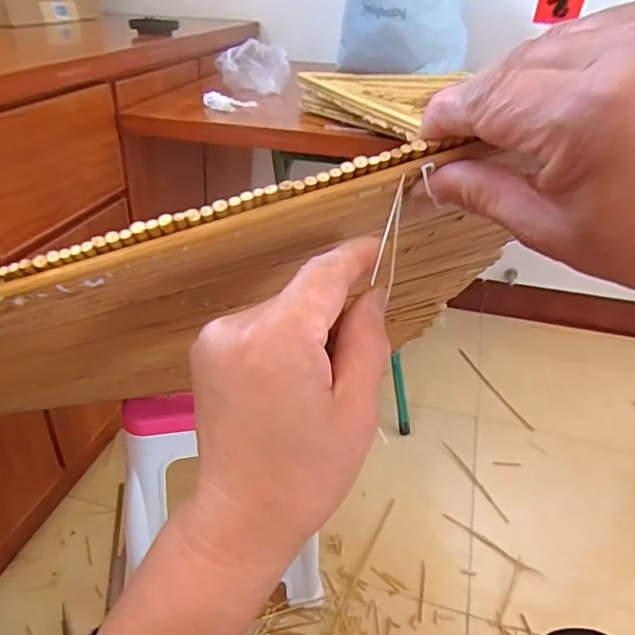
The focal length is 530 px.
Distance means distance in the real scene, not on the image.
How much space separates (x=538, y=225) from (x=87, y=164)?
0.95 m

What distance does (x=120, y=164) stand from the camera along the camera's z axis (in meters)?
1.04

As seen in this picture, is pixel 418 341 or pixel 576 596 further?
pixel 418 341

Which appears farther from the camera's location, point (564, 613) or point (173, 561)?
point (564, 613)

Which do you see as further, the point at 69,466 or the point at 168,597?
the point at 69,466

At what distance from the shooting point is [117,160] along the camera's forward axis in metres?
1.03

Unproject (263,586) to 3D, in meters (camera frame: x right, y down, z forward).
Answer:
(-0.020, 0.101, 0.183)

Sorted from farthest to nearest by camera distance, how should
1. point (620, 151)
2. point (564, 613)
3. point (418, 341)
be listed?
point (418, 341) → point (564, 613) → point (620, 151)

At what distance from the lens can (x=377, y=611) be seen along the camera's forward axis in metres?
0.88

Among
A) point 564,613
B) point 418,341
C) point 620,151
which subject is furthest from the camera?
point 418,341

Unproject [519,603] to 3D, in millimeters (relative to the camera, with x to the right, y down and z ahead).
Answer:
(363, 520, 921)

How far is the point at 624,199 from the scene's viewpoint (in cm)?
17.8

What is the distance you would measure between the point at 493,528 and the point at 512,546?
0.05 m

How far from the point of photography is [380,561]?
96.9cm

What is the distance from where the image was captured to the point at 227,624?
178mm

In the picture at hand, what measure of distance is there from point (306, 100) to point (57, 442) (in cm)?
77.7

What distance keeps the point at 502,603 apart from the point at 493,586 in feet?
0.11

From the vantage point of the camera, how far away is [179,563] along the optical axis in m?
0.18

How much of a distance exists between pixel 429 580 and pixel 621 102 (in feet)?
3.17

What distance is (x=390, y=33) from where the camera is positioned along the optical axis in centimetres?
128.1

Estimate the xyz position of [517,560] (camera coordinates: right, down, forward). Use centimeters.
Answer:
(38.2, 47.3, 99.5)

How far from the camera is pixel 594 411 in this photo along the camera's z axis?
1.36 m

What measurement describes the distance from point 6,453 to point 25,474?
2.69 inches
